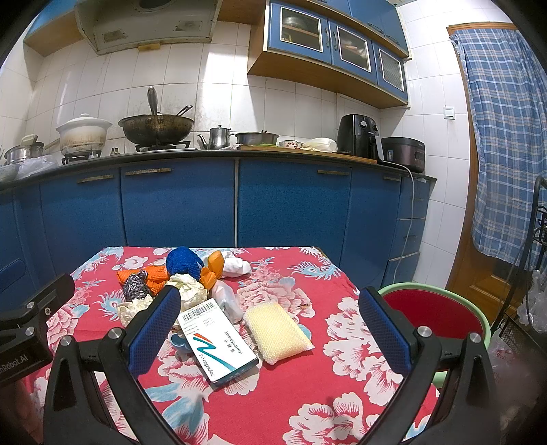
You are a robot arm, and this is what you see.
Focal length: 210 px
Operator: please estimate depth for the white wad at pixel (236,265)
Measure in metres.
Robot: 0.33m.
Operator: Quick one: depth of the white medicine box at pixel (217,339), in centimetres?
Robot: 17cm.
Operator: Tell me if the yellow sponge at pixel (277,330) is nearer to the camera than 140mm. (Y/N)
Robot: N.
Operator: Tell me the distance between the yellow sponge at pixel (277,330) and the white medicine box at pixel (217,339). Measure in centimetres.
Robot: 7cm.
